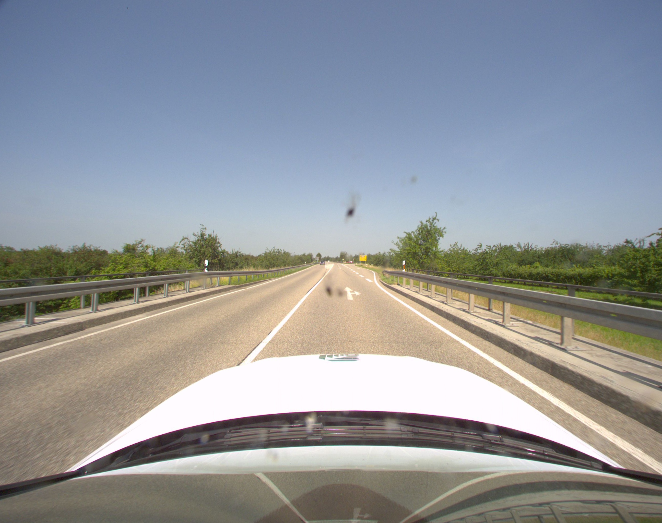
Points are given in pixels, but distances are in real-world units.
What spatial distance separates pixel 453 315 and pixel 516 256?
70987mm

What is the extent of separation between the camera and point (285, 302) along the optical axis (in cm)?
866

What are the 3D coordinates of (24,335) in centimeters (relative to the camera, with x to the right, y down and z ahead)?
(-564, 136, 449)

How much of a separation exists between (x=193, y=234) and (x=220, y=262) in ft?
13.9

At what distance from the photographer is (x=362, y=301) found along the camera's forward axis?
29.1 feet

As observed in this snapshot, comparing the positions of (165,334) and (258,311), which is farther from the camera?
(258,311)

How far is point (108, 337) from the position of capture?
4.99 m

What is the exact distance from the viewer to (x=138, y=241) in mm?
20011

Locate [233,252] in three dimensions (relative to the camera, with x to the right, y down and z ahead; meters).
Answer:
(-16.03, -1.10, 38.97)

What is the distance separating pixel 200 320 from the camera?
20.7 feet

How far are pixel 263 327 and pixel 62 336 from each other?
3.96 m

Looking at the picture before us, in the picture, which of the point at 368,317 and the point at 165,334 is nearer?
the point at 165,334

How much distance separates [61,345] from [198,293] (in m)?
5.67

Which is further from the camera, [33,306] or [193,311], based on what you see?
[193,311]

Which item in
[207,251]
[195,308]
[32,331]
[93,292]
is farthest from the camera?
[207,251]

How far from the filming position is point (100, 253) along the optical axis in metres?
31.2

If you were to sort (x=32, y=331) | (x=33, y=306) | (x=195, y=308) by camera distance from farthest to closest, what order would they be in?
(x=195, y=308) > (x=33, y=306) > (x=32, y=331)

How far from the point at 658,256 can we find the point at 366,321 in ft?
88.7

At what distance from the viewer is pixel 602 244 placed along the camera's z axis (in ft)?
181

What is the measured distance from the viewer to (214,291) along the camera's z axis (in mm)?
11487

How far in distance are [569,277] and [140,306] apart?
1738 inches

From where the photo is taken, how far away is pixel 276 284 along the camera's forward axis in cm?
1569

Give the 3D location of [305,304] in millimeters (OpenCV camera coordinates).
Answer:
(-1025, 1477, 8411)
